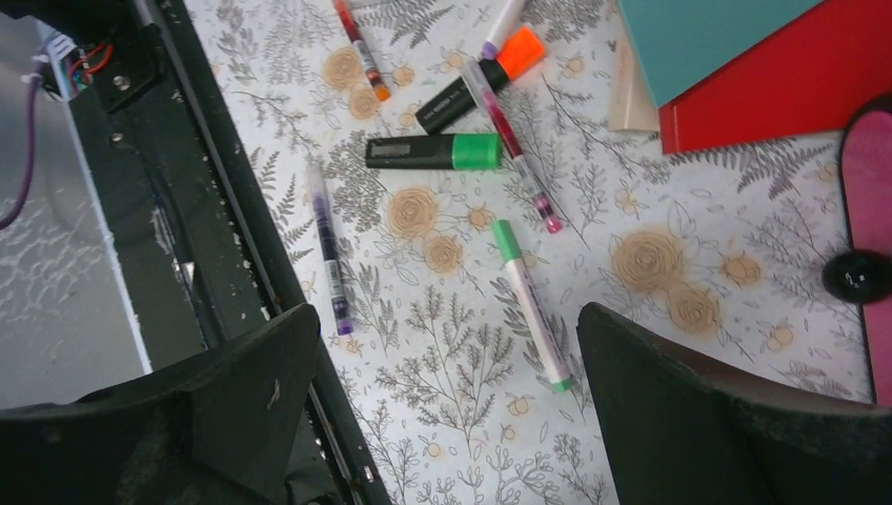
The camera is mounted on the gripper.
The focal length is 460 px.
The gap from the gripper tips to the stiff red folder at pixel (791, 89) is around 10.4 in.
